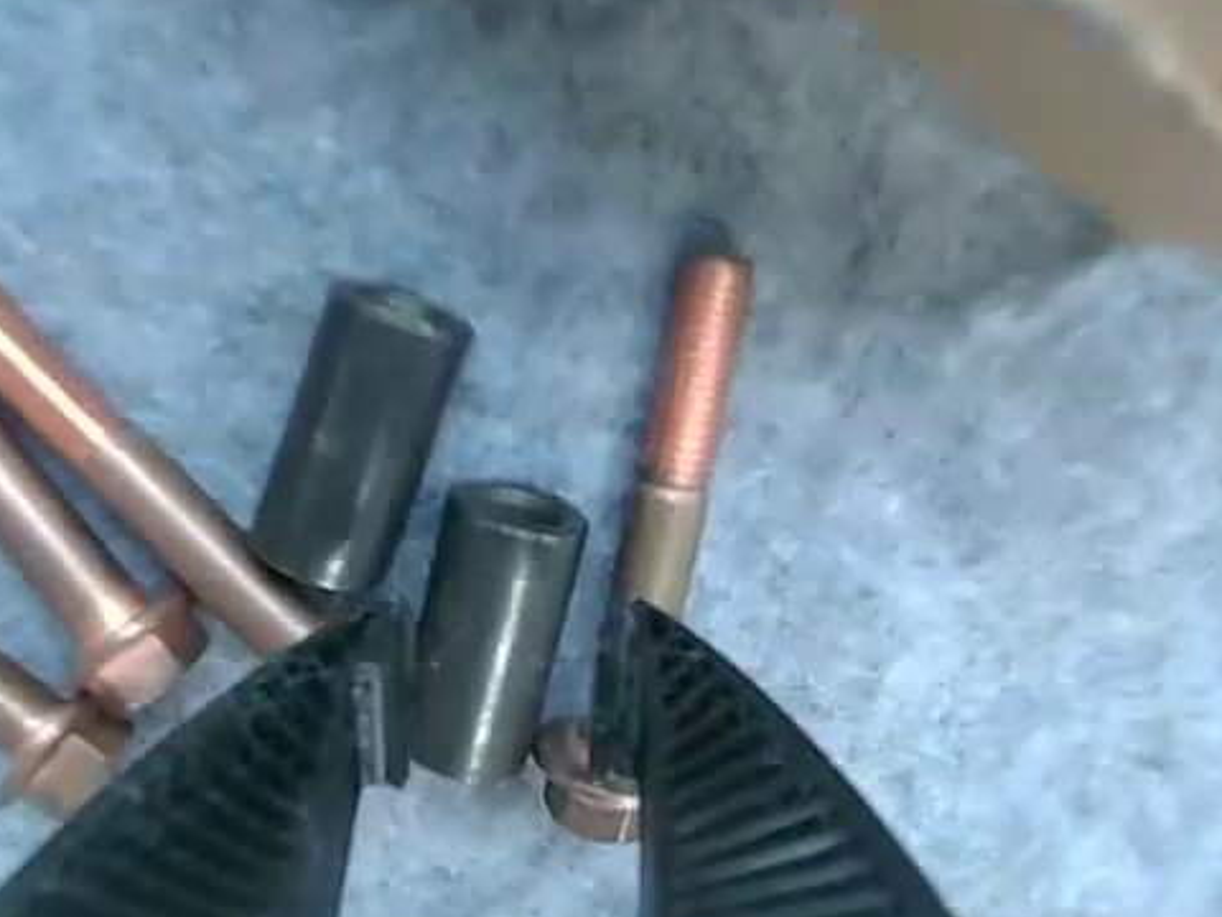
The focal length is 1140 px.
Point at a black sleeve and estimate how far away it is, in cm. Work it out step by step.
Position in the image: (497, 607)
Edge pixels: (459, 780), (523, 484)
Apparent span = √((523 − 459)² + (780 − 484)²) = 303 px
True span ≈ 3.7 cm
Depth = focal length × true span / apparent span = 1140 × 3.7 / 303 = 13.9 cm
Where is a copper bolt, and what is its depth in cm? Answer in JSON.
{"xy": [668, 482], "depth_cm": 14.1}
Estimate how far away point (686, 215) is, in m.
0.14
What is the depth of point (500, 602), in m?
0.14
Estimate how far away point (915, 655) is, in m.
0.15
